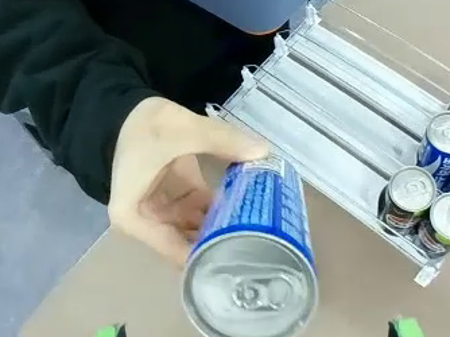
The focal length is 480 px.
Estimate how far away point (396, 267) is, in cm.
59.5
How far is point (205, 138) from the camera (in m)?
0.30
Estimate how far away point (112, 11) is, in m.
0.55
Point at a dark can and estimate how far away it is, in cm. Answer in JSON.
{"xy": [408, 196], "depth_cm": 50.0}
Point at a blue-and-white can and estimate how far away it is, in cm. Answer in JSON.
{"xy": [447, 139], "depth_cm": 49.7}
